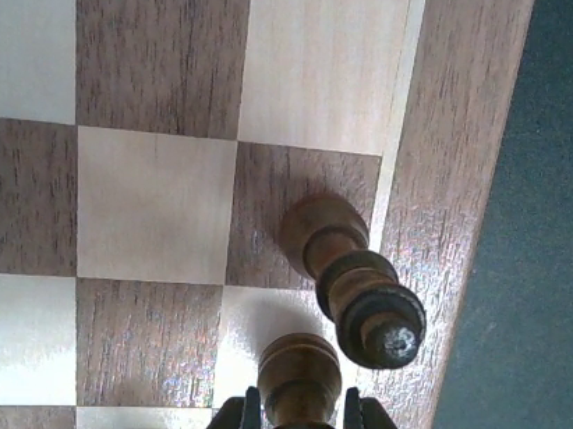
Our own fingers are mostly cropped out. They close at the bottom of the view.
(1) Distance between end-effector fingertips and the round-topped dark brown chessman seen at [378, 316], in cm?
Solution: 3.4 cm
